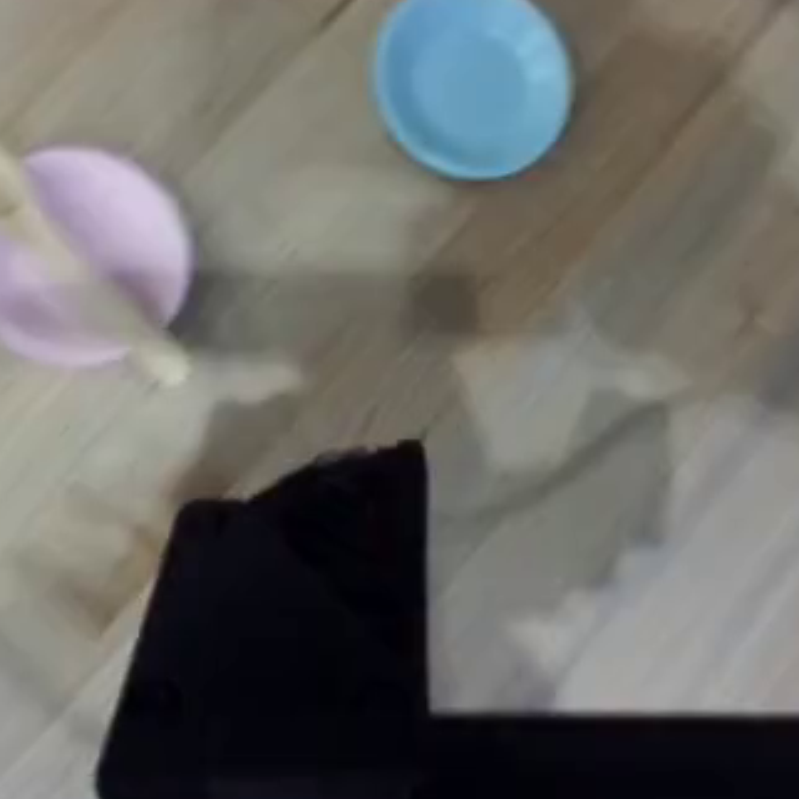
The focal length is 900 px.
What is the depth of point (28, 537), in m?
0.33
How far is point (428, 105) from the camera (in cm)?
35.9
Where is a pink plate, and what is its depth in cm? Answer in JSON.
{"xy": [107, 204], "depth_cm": 32.9}
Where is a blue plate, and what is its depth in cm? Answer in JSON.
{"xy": [472, 80], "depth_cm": 36.2}
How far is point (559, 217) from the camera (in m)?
0.37
